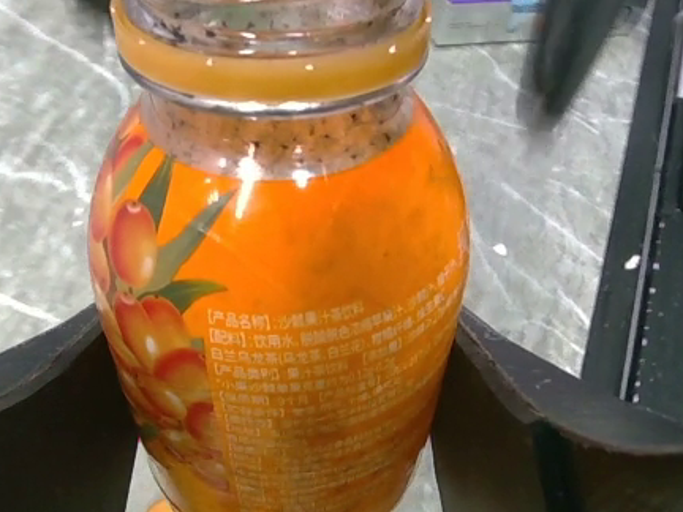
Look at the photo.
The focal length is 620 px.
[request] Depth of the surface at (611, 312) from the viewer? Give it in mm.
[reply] 445 millimeters.
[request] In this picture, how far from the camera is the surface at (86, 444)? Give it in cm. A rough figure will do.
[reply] 7 centimeters.
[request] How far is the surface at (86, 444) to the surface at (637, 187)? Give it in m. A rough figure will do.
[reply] 0.51 meters.
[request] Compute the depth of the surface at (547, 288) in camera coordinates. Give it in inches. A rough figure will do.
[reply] 17 inches.
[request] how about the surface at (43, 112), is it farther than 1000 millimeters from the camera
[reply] No.
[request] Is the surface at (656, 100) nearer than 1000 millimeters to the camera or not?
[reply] Yes.
